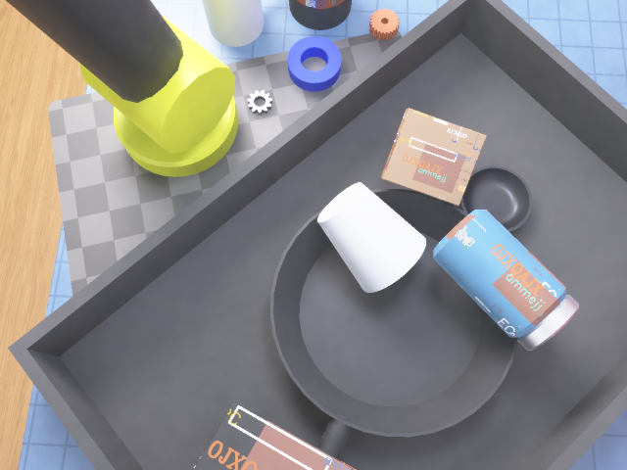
(1) How much distance separates the camera from the pan at <387, 336>? No need to be exact. Use a full sentence.
Solution: In camera coordinates, the pan at <387, 336> has a depth of 24 inches.
(2) Can you see whether the spot at <248, 95> or the spot at <168, 104> is farther from the camera? Use a full sentence.
Solution: Between the spot at <248, 95> and the spot at <168, 104>, the object deeper in the scene is the spot at <248, 95>.
(3) nearer the camera? the spot at <419, 275> or the jar at <506, 279>
Use a full sentence.
Solution: Of the spot at <419, 275> and the jar at <506, 279>, the one in front from the camera's view is the jar at <506, 279>.
(4) How far is the pan at <387, 336> to the jar at <506, 279>? No need to be exact. Use a full sentence.
Solution: The direct distance between the pan at <387, 336> and the jar at <506, 279> works out to 6 inches.
(5) How far from the spot at <260, 235> is the gear at <264, 107>? No need to be exact. Use a full sentence.
Solution: The Euclidean distance from the gear at <264, 107> to the spot at <260, 235> measures 6 inches.
